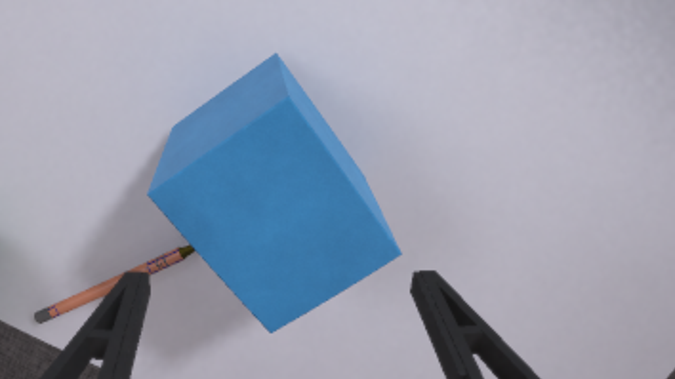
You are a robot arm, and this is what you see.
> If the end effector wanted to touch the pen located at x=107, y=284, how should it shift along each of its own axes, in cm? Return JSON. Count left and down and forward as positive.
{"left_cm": 9.2, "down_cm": 10.8, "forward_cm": 16.0}
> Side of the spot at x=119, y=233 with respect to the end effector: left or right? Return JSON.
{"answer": "left"}
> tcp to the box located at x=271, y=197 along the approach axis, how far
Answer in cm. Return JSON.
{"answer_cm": 7.9}
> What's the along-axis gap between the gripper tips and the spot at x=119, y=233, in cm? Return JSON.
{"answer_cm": 16.7}
